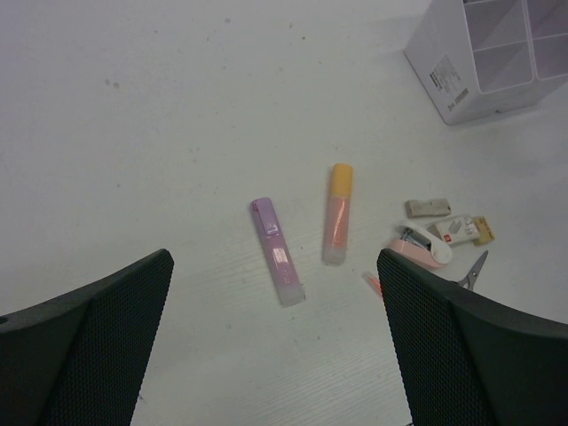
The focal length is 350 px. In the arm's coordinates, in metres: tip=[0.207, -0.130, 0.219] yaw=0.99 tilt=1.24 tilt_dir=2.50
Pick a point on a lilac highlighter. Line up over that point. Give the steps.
Lilac highlighter: pixel (288, 287)
Where the gripper would land: (244, 321)
Offset right in the image ≈ 0.044 m
Offset up in the image ≈ 0.033 m
Image right, in the arm's axes = (cos(yaw), sin(yaw)) = (cos(0.99), sin(0.99)) = (0.549, 0.836)
Image up, in the arm's axes = (-sin(yaw), cos(yaw)) = (-0.836, 0.549)
Move = offset right * image right + offset up * image up = 0.044 * (0.549, 0.836) + 0.033 * (-0.836, 0.549) = (-0.003, 0.055) m
Goal = tip + move = (0.207, -0.130) + (-0.003, 0.055) = (0.204, -0.075) m
Distance to move = sqrt((-0.003)^2 + 0.055^2) = 0.055 m
Lined up to begin with (within 0.02 m)? 0.055 >= 0.02, so no
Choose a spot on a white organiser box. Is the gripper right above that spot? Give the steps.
White organiser box: pixel (485, 58)
Where the gripper would land: (244, 321)
Offset right in the image ≈ 0.286 m
Offset up in the image ≈ 0.315 m
Image right, in the arm's axes = (cos(yaw), sin(yaw)) = (cos(0.99), sin(0.99)) = (0.549, 0.836)
Image up, in the arm's axes = (-sin(yaw), cos(yaw)) = (-0.836, 0.549)
Move = offset right * image right + offset up * image up = 0.286 * (0.549, 0.836) + 0.315 * (-0.836, 0.549) = (-0.106, 0.412) m
Goal = tip + move = (0.207, -0.130) + (-0.106, 0.412) = (0.101, 0.282) m
Distance to move = sqrt((-0.106)^2 + 0.412^2) = 0.425 m
Lined up (within 0.02 m)? 0.425 >= 0.02, so no
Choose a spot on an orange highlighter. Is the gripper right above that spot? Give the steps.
Orange highlighter: pixel (342, 177)
Where the gripper would land: (244, 321)
Offset right in the image ≈ 0.104 m
Offset up in the image ≈ 0.158 m
Image right, in the arm's axes = (cos(yaw), sin(yaw)) = (cos(0.99), sin(0.99)) = (0.549, 0.836)
Image up, in the arm's axes = (-sin(yaw), cos(yaw)) = (-0.836, 0.549)
Move = offset right * image right + offset up * image up = 0.104 * (0.549, 0.836) + 0.158 * (-0.836, 0.549) = (-0.075, 0.174) m
Goal = tip + move = (0.207, -0.130) + (-0.075, 0.174) = (0.132, 0.044) m
Distance to move = sqrt((-0.075)^2 + 0.174^2) = 0.189 m
Lined up (within 0.02 m)? 0.189 >= 0.02, so no
